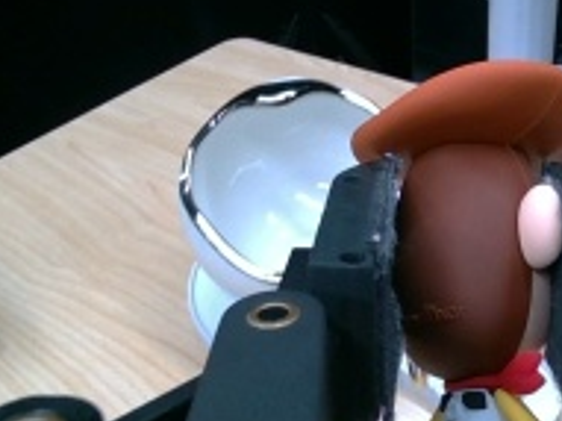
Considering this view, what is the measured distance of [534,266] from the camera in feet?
0.291

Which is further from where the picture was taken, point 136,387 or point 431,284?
point 136,387

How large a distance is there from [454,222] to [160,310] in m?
0.357

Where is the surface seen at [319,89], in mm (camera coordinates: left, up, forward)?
(-22, 67, 358)

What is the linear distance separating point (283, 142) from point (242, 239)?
6.3cm

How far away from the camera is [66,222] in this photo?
1.736ft

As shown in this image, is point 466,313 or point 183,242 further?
point 183,242

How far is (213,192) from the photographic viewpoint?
1.260 feet

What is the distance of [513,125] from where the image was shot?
9.4 cm

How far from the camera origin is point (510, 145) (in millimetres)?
99

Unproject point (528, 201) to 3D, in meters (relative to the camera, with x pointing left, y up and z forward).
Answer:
(-0.036, 0.001, 0.088)

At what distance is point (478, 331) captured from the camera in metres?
0.088

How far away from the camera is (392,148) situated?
0.101 meters

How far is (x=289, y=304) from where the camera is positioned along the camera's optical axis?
7.4 cm

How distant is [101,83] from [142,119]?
65.2 centimetres

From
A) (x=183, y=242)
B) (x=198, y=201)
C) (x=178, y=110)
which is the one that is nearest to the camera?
(x=198, y=201)

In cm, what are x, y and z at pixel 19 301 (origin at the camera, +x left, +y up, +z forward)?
(16.8, -6.0, 46.6)

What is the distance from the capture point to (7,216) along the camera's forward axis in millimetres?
550

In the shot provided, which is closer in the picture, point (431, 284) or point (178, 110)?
point (431, 284)

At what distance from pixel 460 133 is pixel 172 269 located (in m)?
0.380

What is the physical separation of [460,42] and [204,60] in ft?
3.225

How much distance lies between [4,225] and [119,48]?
2.535 ft

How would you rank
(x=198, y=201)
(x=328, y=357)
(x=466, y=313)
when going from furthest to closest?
(x=198, y=201)
(x=466, y=313)
(x=328, y=357)
